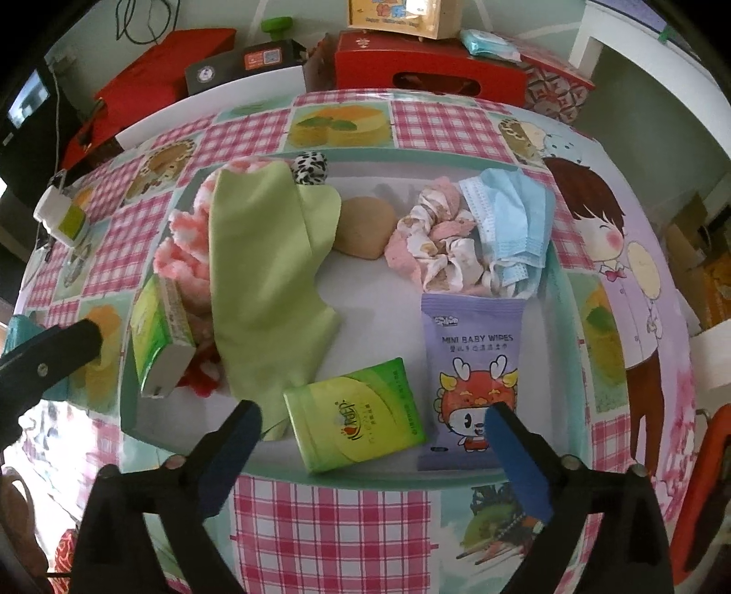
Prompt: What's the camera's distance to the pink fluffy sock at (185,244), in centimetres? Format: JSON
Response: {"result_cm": 14.2}

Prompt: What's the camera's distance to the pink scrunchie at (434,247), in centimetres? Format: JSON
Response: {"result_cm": 16.2}

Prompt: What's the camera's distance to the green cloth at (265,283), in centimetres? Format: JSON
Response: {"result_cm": 15.7}

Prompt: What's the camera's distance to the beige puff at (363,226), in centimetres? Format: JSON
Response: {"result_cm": 17.9}

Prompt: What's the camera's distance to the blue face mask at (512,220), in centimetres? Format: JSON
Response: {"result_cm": 15.5}

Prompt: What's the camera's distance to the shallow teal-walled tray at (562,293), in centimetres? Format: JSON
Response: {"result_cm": 15.3}

